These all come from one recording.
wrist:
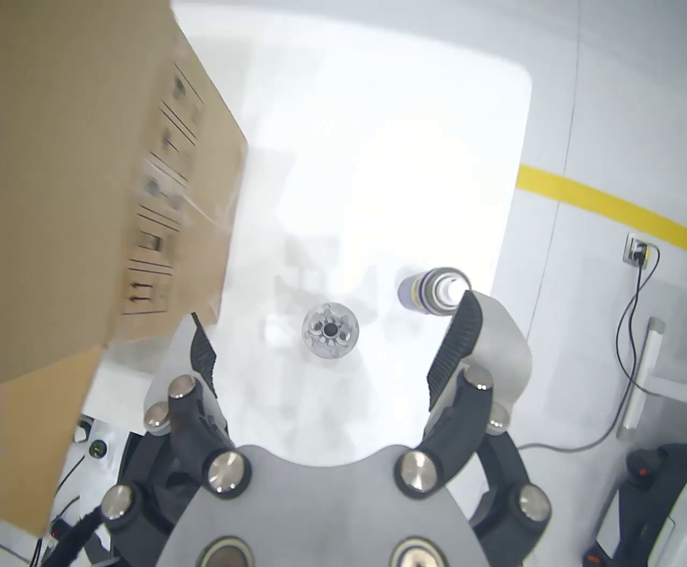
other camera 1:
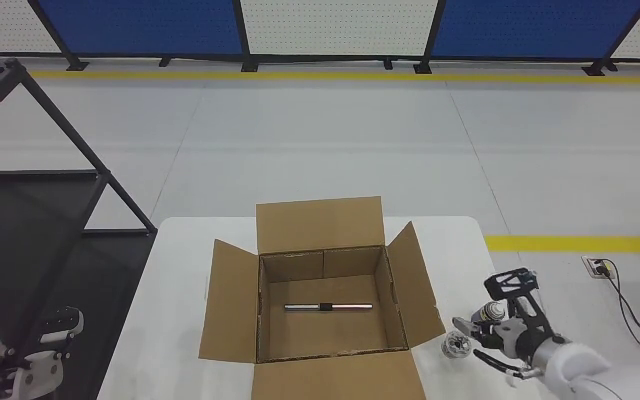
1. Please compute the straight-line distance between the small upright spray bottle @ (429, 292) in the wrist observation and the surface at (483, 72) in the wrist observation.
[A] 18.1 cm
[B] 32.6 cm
[B] 32.6 cm
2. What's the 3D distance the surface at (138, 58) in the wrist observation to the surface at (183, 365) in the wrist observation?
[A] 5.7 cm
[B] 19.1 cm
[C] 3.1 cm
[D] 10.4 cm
[B] 19.1 cm
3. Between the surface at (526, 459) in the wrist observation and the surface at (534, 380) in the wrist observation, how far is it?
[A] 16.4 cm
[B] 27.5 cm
[B] 27.5 cm
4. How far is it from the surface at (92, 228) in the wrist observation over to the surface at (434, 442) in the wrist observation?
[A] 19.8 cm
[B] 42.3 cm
[A] 19.8 cm
